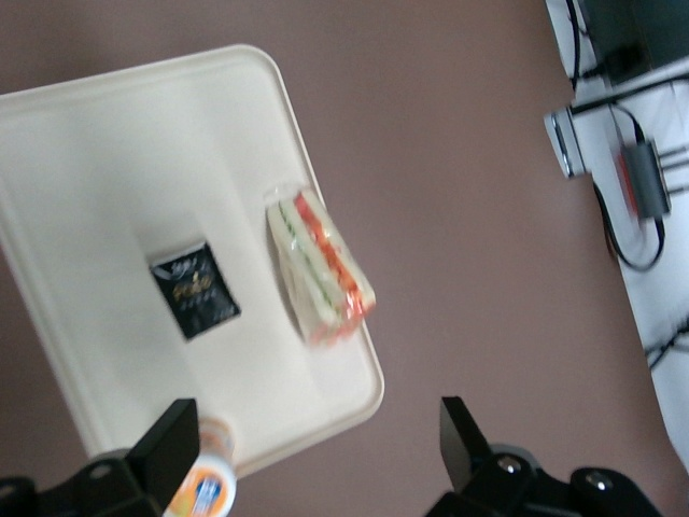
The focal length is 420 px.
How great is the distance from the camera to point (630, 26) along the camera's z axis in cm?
46.6

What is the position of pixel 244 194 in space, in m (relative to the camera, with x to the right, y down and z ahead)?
(-0.099, -0.061, 0.394)

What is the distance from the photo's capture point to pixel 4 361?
0.345 metres

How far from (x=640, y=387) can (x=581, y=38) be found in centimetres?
43.6

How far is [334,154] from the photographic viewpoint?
416mm

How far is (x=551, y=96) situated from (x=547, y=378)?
13.03 inches

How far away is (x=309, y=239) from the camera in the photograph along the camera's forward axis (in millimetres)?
388

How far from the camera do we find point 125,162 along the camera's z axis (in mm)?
366

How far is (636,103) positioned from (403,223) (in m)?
0.337

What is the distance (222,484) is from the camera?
0.313 m

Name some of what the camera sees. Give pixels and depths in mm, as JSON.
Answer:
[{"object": "sandwich", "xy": [320, 267], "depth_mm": 378}, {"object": "tray", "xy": [109, 162], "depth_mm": 363}]

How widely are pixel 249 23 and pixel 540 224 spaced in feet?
1.240

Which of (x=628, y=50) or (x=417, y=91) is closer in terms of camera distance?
(x=417, y=91)

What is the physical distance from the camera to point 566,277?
48.9cm

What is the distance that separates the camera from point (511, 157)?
1.535 feet

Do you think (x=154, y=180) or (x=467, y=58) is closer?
(x=154, y=180)

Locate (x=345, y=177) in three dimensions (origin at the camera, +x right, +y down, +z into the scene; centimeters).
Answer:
(-0.4, -8.3, 41.9)
